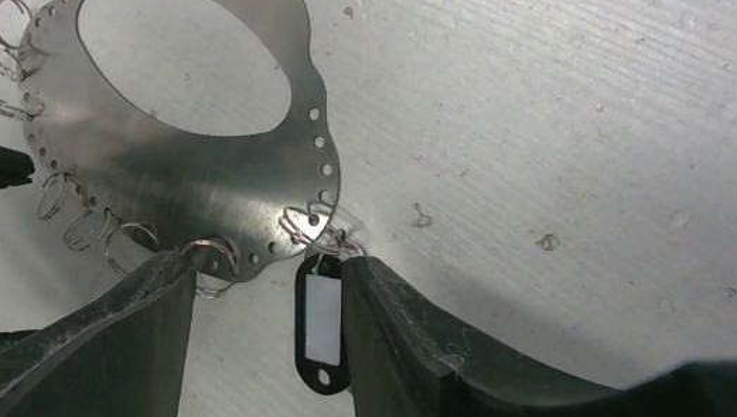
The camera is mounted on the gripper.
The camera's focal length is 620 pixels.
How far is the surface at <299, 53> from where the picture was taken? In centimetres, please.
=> Maybe 21 cm.
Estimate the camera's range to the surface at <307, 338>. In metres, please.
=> The surface at <307, 338> sits about 0.21 m away.
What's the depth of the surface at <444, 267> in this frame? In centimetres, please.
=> Approximately 20 cm.
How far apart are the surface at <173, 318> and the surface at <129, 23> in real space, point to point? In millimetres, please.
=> Straight line: 159 mm.
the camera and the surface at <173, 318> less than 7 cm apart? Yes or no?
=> No.
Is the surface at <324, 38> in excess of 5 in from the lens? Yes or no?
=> Yes.
